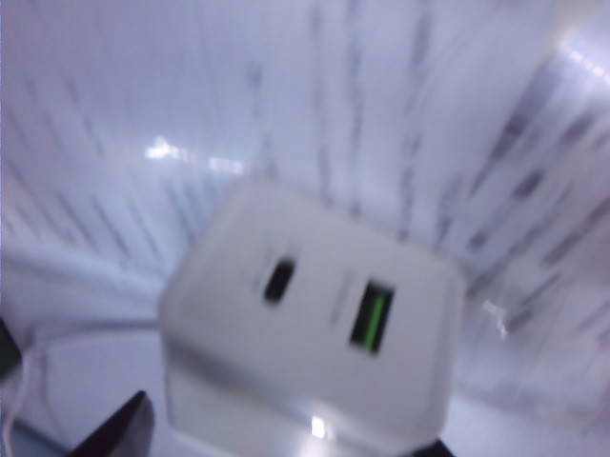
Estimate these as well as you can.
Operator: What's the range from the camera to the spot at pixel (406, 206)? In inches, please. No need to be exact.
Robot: I'd say 3 in.
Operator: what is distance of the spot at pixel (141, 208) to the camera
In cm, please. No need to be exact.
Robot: It's 10 cm away.
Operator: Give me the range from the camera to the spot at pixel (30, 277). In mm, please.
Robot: 151 mm.
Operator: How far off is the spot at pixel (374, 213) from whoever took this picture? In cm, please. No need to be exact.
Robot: It's roughly 8 cm from the lens.
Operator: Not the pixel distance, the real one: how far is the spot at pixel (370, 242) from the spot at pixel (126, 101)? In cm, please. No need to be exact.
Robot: 5 cm
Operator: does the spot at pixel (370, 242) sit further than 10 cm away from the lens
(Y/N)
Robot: N
